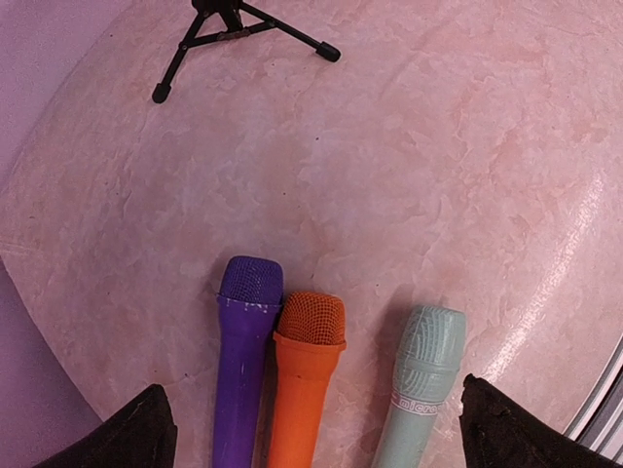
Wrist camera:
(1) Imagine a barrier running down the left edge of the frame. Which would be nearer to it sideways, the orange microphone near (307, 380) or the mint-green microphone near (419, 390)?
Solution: The orange microphone
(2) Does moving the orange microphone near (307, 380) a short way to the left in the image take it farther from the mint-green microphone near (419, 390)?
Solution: Yes
